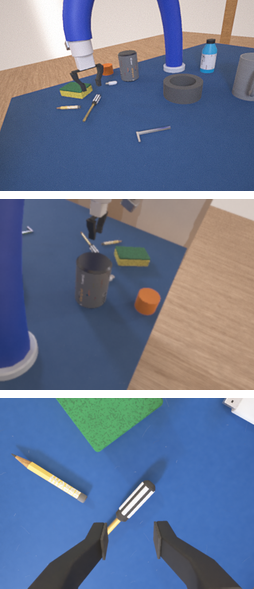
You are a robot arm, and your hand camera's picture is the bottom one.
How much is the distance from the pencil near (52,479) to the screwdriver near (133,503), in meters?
0.087 m

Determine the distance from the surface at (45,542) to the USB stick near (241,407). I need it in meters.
0.255 m

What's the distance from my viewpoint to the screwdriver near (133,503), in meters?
0.167 m

